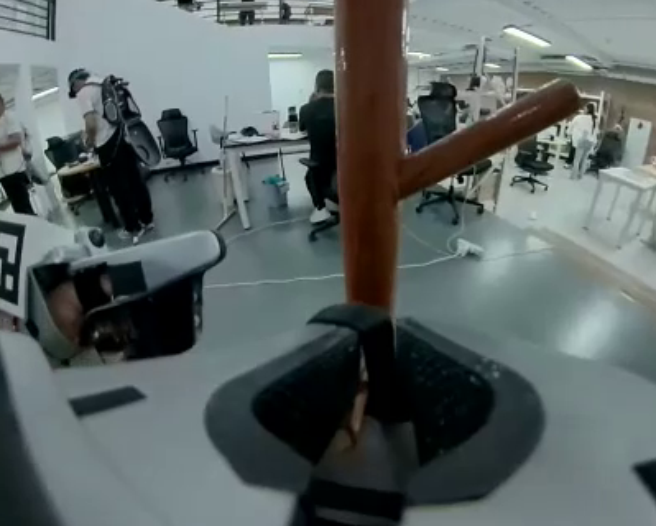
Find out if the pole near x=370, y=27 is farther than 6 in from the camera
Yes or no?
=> No
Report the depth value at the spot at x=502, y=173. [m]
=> Somewhere near 2.393 m.
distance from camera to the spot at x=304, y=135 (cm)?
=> 186.3 cm from the camera.
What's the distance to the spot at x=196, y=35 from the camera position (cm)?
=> That's 293.9 cm.
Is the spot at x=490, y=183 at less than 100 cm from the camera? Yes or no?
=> No
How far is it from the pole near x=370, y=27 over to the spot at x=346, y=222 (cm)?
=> Roughly 10.0 cm in a straight line.
